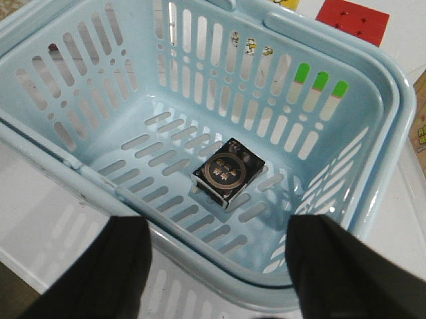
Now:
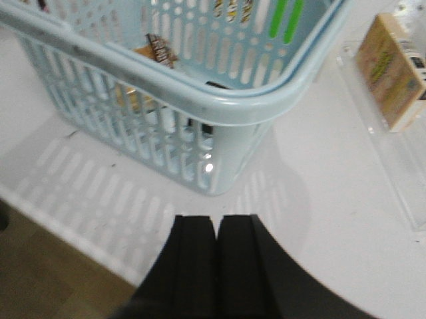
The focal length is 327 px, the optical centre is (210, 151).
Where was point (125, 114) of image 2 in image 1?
hidden
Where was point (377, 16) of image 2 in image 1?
out of view
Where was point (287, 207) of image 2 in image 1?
hidden
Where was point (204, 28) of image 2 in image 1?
[229, 87]
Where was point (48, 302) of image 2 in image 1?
hidden
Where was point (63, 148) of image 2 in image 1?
[75, 218]
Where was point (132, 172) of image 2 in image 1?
hidden
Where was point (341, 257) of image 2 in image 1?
out of view
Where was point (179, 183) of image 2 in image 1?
hidden
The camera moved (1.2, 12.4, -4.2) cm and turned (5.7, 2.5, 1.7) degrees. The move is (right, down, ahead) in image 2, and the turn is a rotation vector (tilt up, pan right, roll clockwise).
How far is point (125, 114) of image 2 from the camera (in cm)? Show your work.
In image 1: hidden, so can't triangulate
Depth ≈ 33.1 cm
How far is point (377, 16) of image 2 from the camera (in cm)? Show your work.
In image 1: out of view, so can't triangulate
Depth ≈ 46.8 cm
